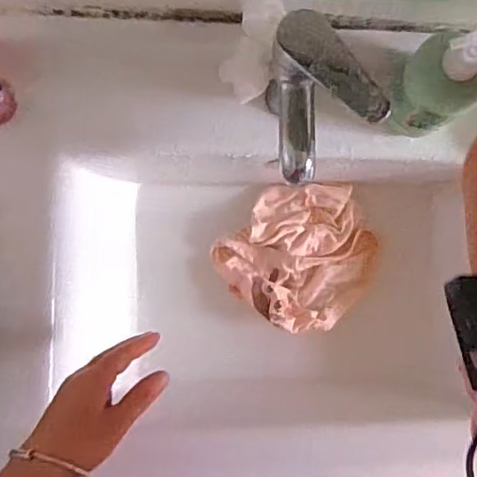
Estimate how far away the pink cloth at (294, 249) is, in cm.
65.6
